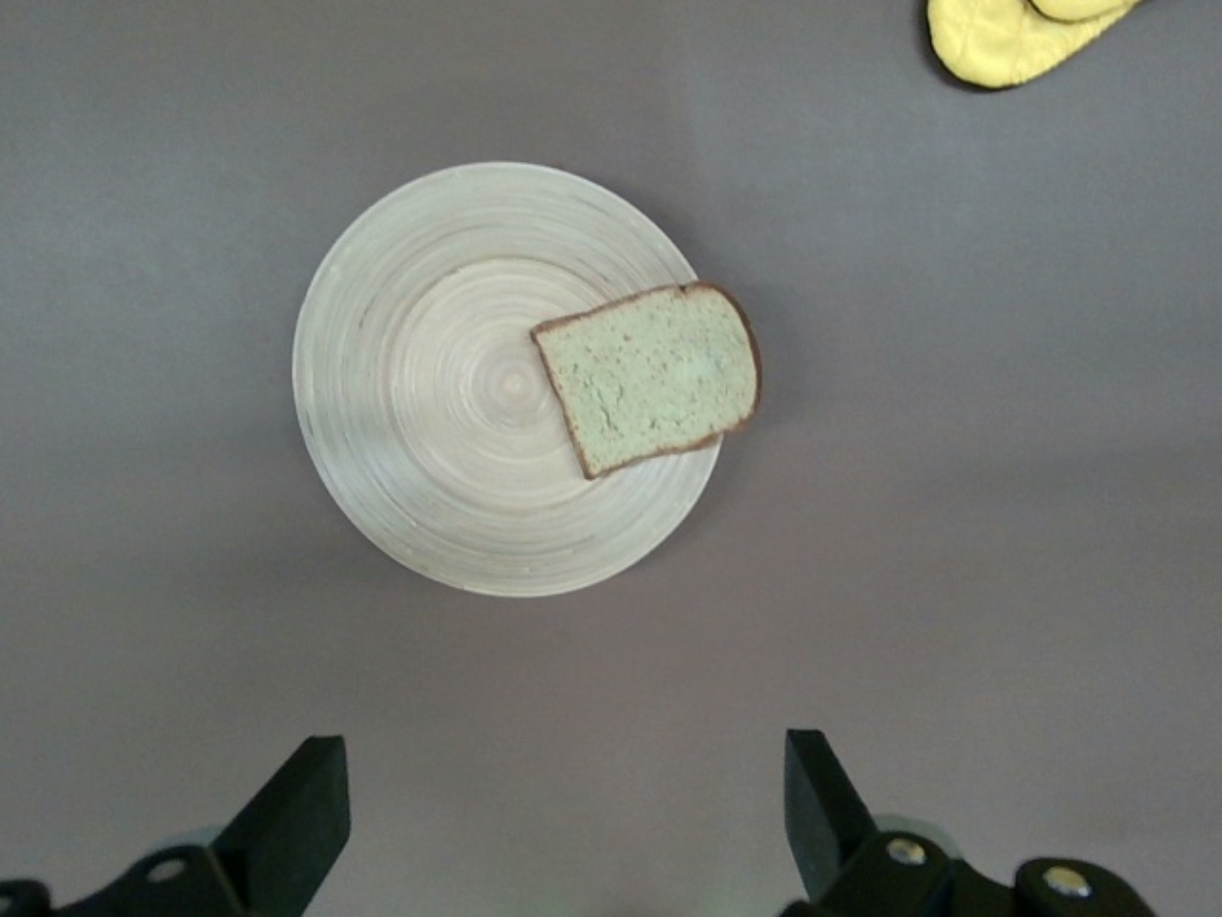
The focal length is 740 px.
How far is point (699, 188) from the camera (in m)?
0.52
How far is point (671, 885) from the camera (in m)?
0.65
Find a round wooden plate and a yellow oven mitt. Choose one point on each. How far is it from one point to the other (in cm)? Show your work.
Round wooden plate: pixel (430, 411), depth ≈ 54.5 cm
Yellow oven mitt: pixel (1012, 33), depth ≈ 46.9 cm
Difference across the image ≈ 45.7 cm
Depth difference = 54.5 - 46.9 = 7.6 cm
Total distance = √(difference across the image² + depth difference²) = √(45.7² + 7.6²) = 46.3 cm
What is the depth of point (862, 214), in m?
0.52
